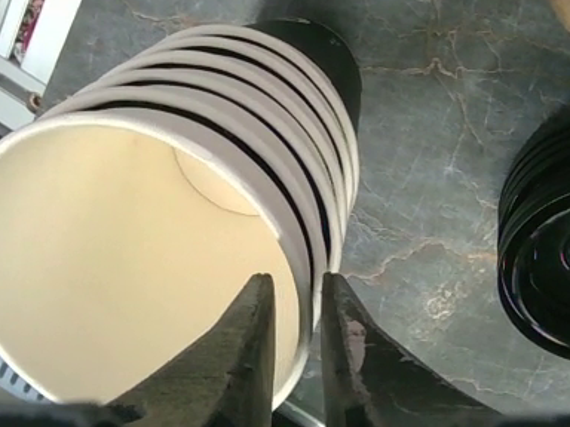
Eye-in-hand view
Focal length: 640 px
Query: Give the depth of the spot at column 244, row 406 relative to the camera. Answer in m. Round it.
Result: Approx. 0.08 m.
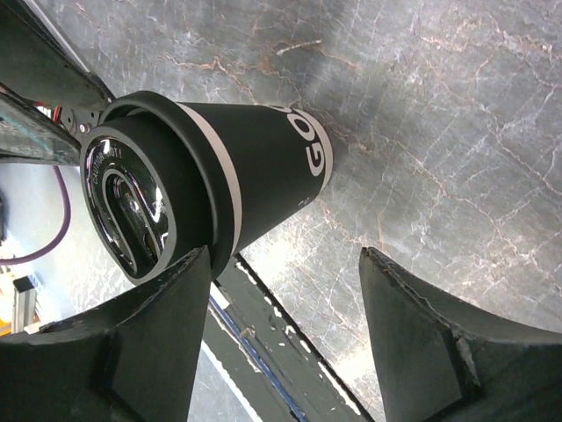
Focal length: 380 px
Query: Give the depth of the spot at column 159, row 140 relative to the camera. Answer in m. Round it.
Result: Approx. 0.14 m.
